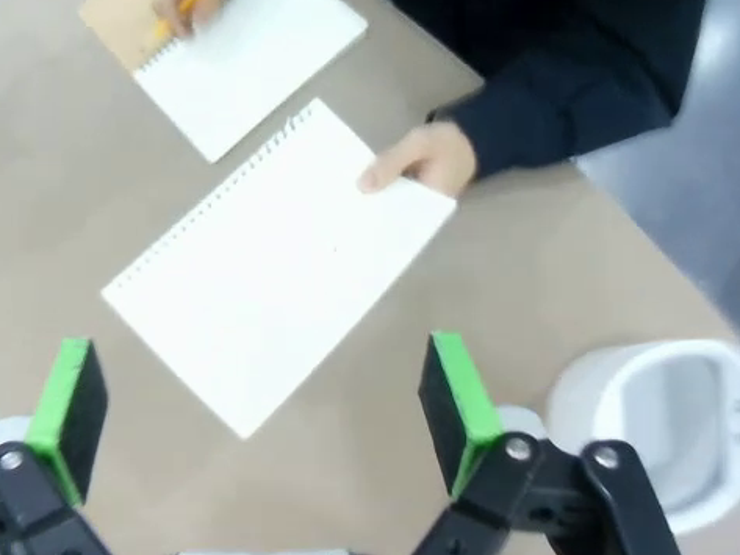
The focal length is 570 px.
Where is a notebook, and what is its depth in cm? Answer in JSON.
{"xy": [257, 283], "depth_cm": 50.0}
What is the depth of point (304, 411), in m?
0.473
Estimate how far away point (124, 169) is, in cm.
55.5
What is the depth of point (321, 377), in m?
0.478
